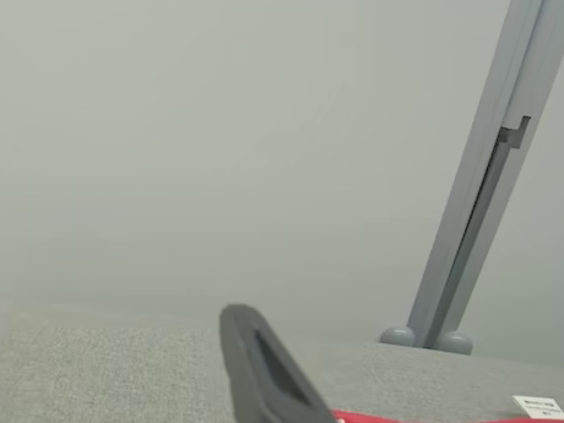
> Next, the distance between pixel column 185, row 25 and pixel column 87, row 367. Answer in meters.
0.415 meters.
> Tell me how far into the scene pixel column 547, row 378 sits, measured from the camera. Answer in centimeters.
46.1 centimeters.
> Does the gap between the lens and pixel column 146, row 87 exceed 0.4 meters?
Yes.
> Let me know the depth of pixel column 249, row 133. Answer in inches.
27.1 inches.
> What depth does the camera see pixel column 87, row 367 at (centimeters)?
35.1 centimeters.
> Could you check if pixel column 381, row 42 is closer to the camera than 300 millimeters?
No.
